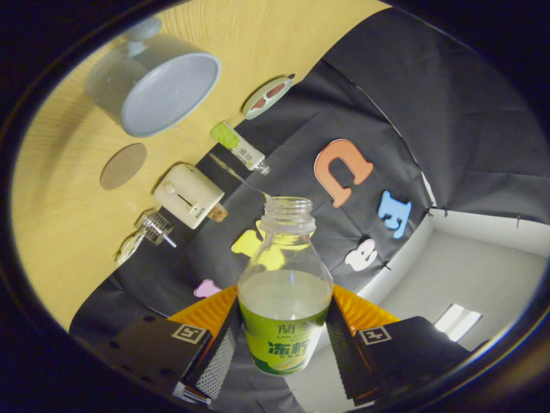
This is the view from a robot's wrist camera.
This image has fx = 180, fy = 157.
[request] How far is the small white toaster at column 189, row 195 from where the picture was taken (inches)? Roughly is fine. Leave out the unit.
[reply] 18
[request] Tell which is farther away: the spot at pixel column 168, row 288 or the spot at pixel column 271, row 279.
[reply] spot at pixel column 168, row 288
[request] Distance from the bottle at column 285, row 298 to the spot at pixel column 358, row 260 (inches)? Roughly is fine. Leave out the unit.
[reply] 47
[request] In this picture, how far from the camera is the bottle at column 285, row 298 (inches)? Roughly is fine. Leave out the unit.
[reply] 4
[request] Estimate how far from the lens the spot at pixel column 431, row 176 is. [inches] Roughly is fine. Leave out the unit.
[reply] 34
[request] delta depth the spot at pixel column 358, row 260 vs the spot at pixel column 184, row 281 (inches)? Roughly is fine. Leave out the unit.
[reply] 11
